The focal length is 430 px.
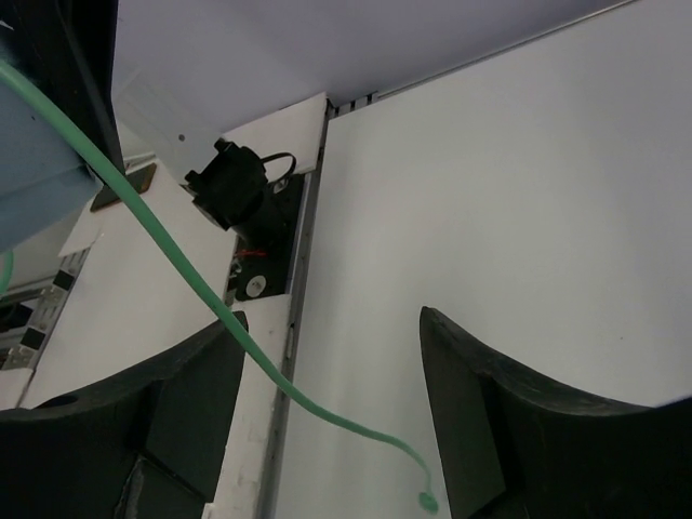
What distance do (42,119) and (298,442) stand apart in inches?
14.06

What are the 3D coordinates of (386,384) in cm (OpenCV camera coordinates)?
(3.4, 10.9, 38.2)

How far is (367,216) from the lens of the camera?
19.99 inches

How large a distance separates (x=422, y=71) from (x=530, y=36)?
158 millimetres

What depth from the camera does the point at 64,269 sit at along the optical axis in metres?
0.790

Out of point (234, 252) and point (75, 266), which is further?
point (75, 266)

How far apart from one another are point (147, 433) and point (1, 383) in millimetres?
806

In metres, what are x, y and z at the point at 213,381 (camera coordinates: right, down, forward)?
(-0.035, 0.031, 0.111)

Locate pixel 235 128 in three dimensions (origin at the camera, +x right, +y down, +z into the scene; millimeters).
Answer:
(-211, -251, 795)

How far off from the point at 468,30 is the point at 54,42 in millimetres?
623

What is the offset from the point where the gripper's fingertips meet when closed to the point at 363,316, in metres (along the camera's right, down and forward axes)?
(0.021, 0.035, 0.284)

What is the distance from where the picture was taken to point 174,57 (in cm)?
68.8

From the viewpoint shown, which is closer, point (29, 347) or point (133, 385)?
point (133, 385)

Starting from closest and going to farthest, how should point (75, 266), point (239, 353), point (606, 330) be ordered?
point (239, 353), point (606, 330), point (75, 266)

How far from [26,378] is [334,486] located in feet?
1.872

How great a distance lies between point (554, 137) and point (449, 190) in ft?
0.389

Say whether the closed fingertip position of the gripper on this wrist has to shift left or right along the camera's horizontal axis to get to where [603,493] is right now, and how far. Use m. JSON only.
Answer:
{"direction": "right", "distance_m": 0.035}

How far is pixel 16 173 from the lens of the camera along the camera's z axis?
0.090 m

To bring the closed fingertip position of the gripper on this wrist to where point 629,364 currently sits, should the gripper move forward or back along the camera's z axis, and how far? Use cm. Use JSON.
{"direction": "forward", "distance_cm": 15.2}

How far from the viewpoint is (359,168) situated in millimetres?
564

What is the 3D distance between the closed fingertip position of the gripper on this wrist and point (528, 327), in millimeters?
255

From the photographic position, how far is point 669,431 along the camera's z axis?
0.038 m

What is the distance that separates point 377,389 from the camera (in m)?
0.382

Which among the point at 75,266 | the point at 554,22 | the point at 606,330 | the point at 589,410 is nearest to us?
the point at 589,410

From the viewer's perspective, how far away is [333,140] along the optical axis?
0.625 metres

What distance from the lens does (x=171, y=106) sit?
1.359 feet
